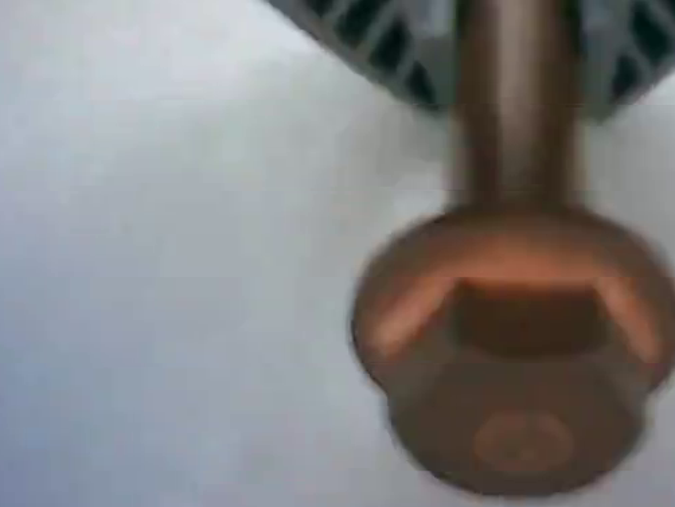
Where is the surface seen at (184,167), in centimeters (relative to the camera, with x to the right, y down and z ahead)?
(-3.5, -2.0, 14.1)

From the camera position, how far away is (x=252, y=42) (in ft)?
0.377

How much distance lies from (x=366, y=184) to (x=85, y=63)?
0.066 meters

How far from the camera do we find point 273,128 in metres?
0.126

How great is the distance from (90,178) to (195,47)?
53 mm

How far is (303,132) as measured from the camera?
0.124 meters

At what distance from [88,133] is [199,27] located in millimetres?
45

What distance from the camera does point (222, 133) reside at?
13.1cm

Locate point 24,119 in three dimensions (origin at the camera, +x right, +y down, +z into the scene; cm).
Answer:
(-7.5, -3.2, 14.9)

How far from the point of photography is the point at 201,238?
0.154m

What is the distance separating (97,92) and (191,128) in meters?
0.023

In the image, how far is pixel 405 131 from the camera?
11.5 centimetres

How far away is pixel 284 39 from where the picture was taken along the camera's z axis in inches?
4.43

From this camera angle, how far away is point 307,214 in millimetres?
137
